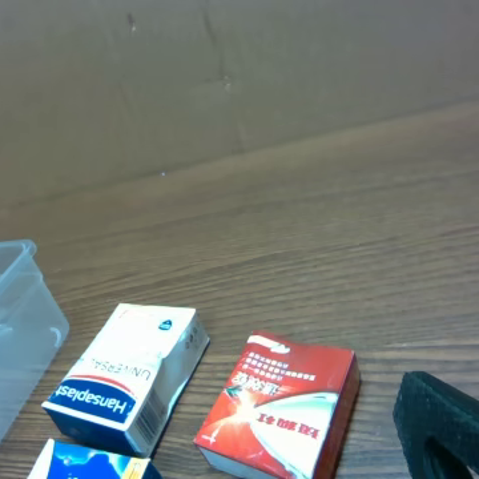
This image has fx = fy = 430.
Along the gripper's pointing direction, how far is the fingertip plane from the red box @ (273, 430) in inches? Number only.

3.9

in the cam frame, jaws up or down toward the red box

down

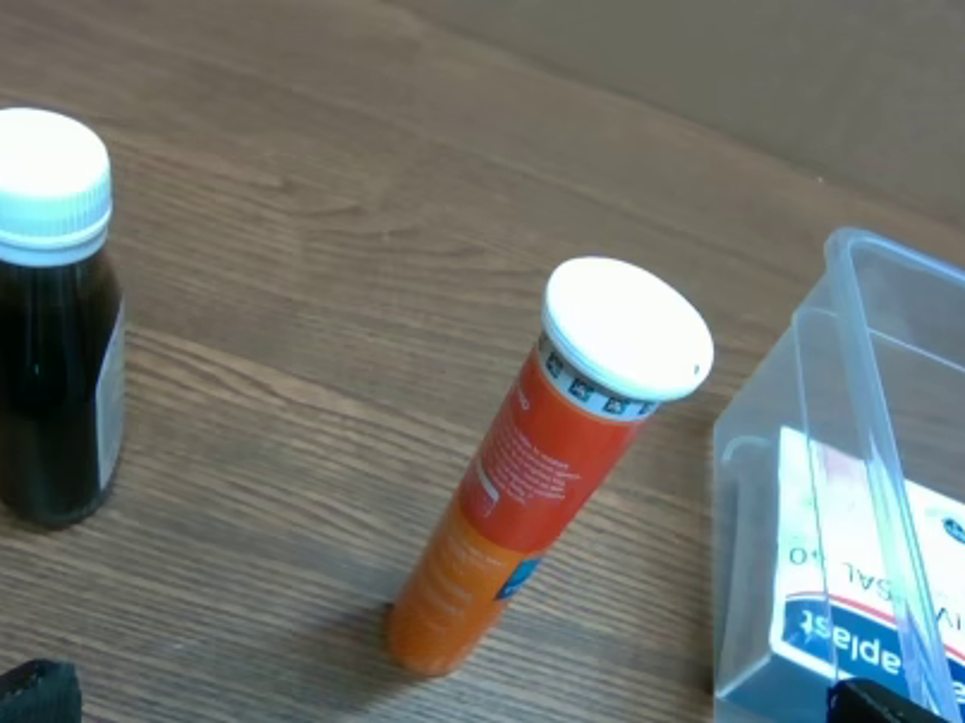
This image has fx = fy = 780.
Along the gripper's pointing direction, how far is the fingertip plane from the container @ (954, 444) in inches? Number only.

9.2

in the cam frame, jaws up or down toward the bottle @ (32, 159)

up

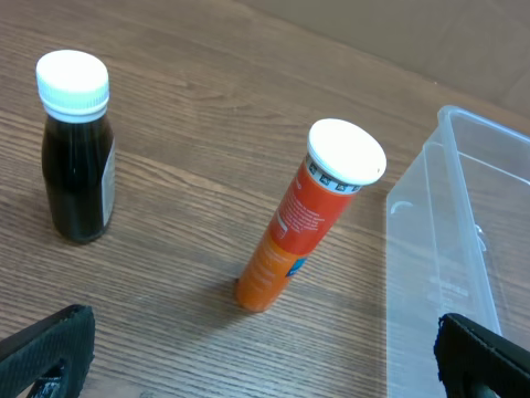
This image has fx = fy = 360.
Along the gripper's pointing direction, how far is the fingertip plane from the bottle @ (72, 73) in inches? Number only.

3.8

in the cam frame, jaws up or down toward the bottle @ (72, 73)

up

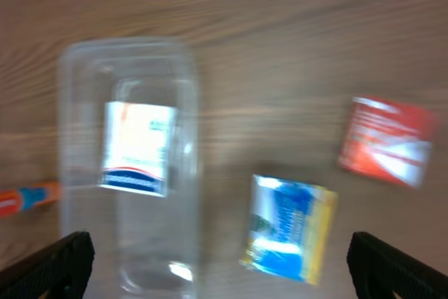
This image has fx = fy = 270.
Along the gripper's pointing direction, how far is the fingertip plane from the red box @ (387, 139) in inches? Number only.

8.1

